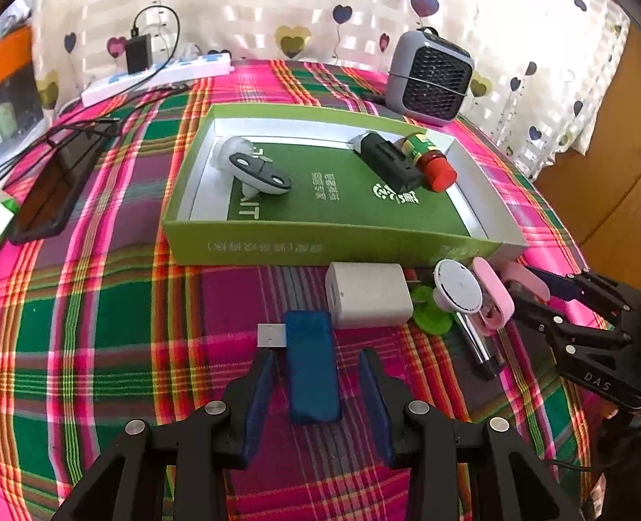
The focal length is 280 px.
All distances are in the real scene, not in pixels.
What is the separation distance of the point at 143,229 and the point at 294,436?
15.2cm

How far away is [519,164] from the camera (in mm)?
748

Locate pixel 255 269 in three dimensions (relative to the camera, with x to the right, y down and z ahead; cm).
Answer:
(-3.6, 0.5, 15.0)

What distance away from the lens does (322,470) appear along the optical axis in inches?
3.78

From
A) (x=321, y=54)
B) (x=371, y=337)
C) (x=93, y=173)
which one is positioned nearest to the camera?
(x=371, y=337)

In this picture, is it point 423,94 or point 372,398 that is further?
point 423,94

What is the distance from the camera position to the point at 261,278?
0.148 m

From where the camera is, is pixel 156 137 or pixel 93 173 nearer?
pixel 93 173

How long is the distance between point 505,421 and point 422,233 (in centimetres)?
10.2

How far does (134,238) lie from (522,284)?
270mm

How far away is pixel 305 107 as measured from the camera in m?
0.212

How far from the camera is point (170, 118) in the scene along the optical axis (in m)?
0.238

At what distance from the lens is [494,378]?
0.136 metres

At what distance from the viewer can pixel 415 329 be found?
5.81 inches

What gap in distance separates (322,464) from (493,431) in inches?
3.03

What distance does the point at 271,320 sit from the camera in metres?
0.135

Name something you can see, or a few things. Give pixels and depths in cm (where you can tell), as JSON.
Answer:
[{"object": "white adapter", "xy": [367, 296], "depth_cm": 13.1}, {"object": "power strip", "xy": [158, 80], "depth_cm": 30.2}, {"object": "key fob", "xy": [259, 177], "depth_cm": 16.0}, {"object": "black phone", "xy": [54, 188]}, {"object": "blue USB stick", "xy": [312, 366], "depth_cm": 11.1}, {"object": "black block", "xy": [389, 162], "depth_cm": 21.0}]

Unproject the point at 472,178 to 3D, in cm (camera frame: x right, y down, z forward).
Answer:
(14.4, -8.1, 22.6)
